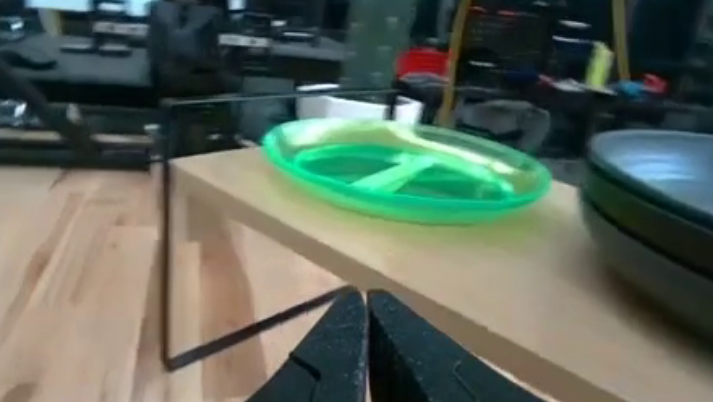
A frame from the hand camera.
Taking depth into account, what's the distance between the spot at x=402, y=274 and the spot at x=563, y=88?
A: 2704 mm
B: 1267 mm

A

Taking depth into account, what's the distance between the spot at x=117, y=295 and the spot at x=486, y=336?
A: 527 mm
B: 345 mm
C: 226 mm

B

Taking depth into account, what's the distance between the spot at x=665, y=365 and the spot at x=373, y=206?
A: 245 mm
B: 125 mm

B

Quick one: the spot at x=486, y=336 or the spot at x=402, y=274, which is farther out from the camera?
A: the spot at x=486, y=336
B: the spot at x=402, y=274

B

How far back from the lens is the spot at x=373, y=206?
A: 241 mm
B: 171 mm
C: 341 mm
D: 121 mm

A

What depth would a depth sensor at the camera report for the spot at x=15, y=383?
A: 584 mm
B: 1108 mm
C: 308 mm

C

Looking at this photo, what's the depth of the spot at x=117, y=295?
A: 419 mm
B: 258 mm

A

